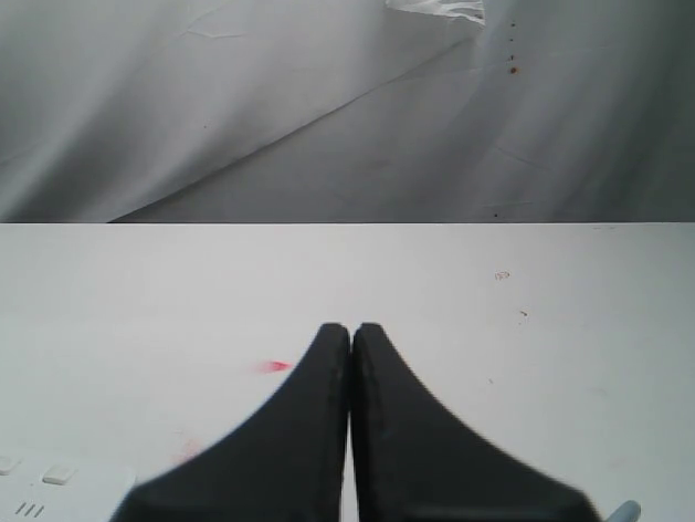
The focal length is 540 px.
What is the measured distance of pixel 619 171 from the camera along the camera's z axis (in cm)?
80.6

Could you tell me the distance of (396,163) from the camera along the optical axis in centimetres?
84.8

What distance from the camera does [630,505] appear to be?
1.023 feet

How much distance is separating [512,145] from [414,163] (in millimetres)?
146

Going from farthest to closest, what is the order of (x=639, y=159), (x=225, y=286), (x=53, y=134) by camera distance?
1. (x=53, y=134)
2. (x=639, y=159)
3. (x=225, y=286)

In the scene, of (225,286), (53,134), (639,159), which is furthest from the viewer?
(53,134)

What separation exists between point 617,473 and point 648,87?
61.2cm

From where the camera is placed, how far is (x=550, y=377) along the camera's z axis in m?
0.40

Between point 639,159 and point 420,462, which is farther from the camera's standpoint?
point 639,159

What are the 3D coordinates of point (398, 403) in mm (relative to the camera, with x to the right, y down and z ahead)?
(8, 21, 83)

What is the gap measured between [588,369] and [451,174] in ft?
1.60

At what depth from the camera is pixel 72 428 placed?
1.283 feet

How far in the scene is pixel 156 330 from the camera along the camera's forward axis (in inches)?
19.27

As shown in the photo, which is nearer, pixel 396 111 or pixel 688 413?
pixel 688 413

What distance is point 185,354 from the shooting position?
0.46 m

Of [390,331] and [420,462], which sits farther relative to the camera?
[390,331]

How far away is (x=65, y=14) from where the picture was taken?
0.82 metres

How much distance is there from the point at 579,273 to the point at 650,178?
383 millimetres

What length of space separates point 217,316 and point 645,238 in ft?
1.45

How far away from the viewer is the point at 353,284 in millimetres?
530

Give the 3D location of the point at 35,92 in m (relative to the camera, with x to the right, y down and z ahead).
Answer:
(-0.509, -0.276, 0.884)

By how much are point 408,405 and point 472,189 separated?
804 millimetres

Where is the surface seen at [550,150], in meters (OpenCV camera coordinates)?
(0.301, -0.163, 0.808)
